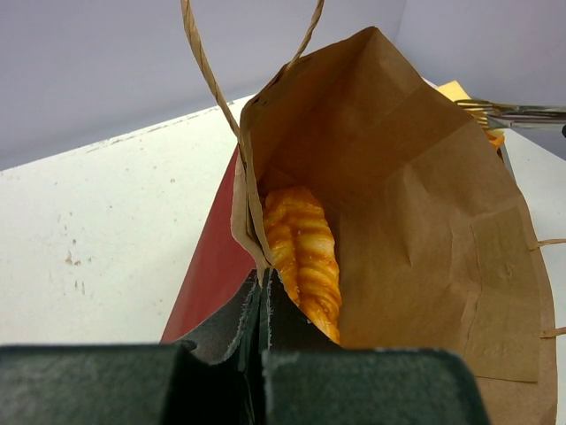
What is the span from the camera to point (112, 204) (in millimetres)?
510

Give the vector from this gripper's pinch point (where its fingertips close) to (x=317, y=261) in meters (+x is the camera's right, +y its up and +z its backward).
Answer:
(0.040, -0.026, -0.227)

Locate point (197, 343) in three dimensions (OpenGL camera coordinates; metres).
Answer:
(-0.019, -0.027, -0.072)

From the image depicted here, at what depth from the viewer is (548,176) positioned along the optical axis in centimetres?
59.7

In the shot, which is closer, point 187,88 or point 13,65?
point 13,65

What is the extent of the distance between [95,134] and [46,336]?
37.5 centimetres

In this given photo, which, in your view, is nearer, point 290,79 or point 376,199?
point 290,79

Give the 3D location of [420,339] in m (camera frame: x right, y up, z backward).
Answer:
(0.109, -0.102, -0.282)

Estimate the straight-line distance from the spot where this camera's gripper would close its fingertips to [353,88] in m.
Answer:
0.206

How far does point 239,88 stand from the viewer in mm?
728

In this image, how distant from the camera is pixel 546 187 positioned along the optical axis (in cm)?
58.0

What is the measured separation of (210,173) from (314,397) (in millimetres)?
555

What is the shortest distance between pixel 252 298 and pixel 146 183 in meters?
0.491

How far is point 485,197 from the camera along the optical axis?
0.282m

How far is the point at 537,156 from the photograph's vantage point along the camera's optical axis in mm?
634

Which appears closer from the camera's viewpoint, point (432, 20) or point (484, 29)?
point (484, 29)

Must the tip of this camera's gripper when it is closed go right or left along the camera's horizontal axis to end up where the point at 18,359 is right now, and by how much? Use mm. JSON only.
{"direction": "left", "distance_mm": 17}

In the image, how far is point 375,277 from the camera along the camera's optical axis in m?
0.351

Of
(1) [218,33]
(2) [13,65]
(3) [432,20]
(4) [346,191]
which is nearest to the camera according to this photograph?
(4) [346,191]

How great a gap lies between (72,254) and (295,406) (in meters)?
0.510

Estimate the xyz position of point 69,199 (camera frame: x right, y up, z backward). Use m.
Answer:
(-0.329, 0.023, -0.513)

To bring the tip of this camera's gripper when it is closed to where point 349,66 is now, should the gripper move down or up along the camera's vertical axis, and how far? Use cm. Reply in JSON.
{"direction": "up", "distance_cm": 14.5}

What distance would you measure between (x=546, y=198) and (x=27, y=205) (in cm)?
81.1

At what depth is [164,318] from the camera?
0.401 m

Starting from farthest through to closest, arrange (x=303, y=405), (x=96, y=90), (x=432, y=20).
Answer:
(x=432, y=20) → (x=96, y=90) → (x=303, y=405)

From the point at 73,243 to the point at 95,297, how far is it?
9.8 centimetres

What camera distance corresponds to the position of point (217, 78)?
68.6cm
